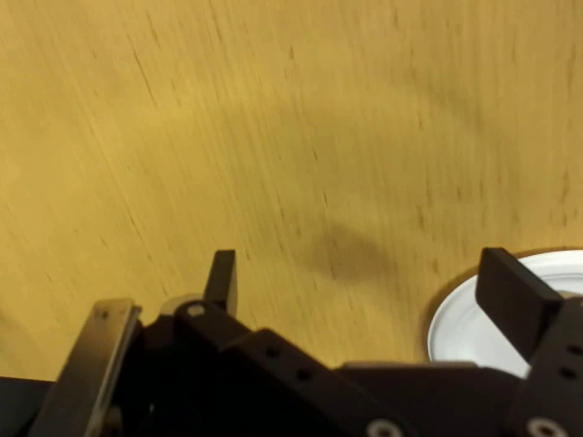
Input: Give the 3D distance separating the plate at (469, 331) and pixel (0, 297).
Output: 487 mm or so.
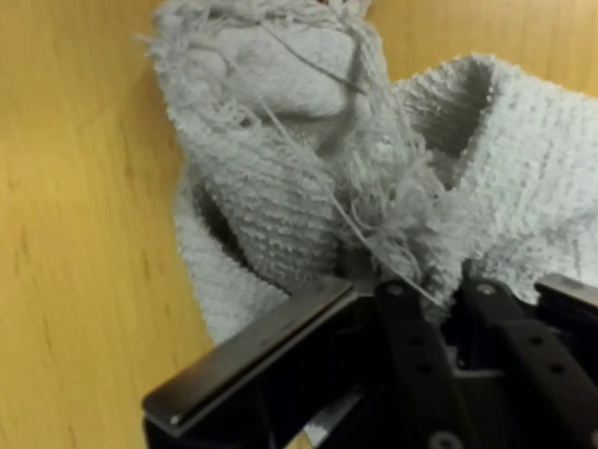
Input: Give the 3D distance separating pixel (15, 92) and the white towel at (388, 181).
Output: 168 mm or so.
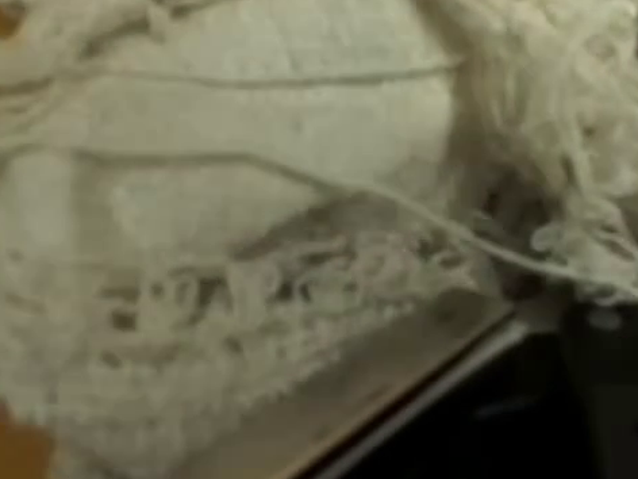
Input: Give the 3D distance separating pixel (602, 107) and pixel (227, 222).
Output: 52 mm or so.
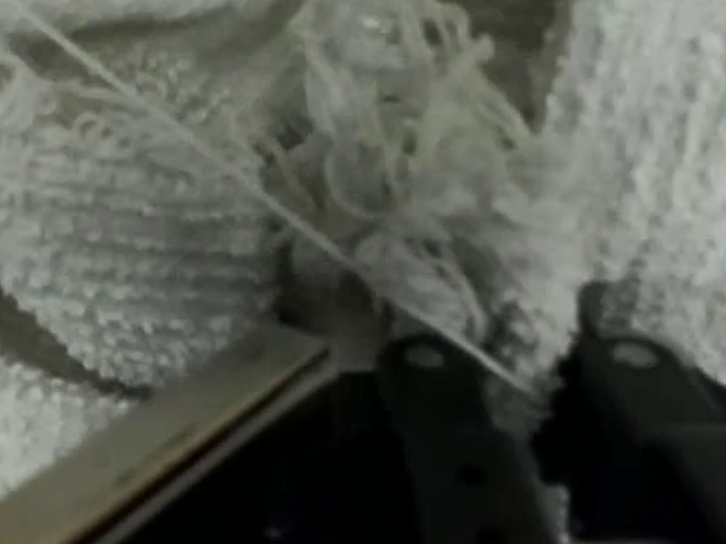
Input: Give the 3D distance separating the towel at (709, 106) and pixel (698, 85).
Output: 3 mm or so.
